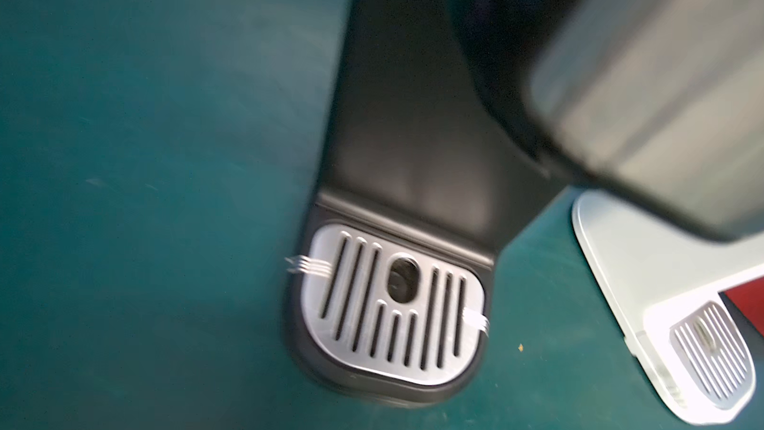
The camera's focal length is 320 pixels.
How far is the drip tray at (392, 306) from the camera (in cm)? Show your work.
True size ~ 10.0 cm
Edge pixels: (303, 280), (479, 343)
Size in pixels = sqrt((479 - 303)**2 + (343 - 280)**2) = 187 px
Distance = focal length * true size / size in pixels = 320 * 10.0 / 187 = 17.1 cm
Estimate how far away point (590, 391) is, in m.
0.219
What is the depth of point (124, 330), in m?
0.137
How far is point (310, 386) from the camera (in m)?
0.156
